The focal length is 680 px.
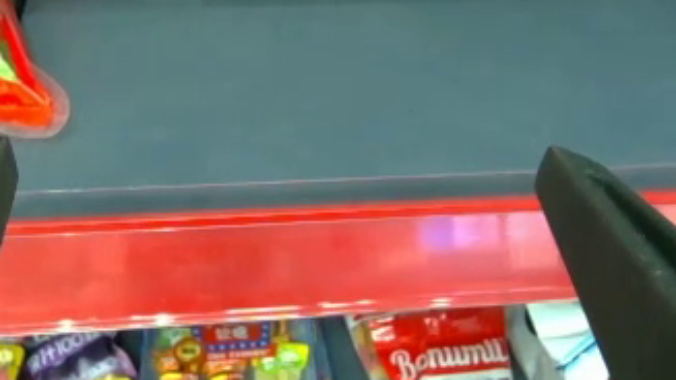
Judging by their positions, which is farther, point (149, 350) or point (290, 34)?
point (149, 350)

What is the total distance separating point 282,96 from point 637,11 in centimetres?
18.7

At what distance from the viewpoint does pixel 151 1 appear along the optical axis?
0.314 metres

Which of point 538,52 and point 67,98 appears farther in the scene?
point 538,52

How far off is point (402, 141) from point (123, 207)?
10.4cm

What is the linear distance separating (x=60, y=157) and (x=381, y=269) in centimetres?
11.9

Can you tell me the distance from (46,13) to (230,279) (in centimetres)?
16.4

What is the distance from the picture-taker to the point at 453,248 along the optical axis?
24.3cm

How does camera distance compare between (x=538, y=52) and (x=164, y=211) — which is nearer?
(x=164, y=211)

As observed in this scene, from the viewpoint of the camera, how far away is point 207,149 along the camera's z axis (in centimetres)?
24.1

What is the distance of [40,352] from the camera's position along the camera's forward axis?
58.8 centimetres

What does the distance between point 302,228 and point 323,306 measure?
0.034 m

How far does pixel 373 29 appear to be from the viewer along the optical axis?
1.029 feet

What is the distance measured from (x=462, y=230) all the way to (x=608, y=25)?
0.506ft

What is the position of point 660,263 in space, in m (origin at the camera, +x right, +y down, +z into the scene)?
(0.045, 0.010, 0.103)

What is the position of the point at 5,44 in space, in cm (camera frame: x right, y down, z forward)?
(-12.4, -5.4, 23.8)

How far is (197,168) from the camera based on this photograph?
0.233m

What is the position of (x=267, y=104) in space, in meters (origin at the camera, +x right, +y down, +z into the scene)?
(-0.028, -0.033, 0.265)

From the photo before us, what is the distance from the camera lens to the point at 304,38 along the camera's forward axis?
0.992 ft

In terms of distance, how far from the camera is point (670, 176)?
0.259m

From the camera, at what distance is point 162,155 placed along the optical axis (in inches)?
9.27

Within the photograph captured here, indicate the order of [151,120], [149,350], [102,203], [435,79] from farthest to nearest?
1. [149,350]
2. [435,79]
3. [151,120]
4. [102,203]

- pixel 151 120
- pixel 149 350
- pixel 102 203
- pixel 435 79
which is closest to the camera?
pixel 102 203
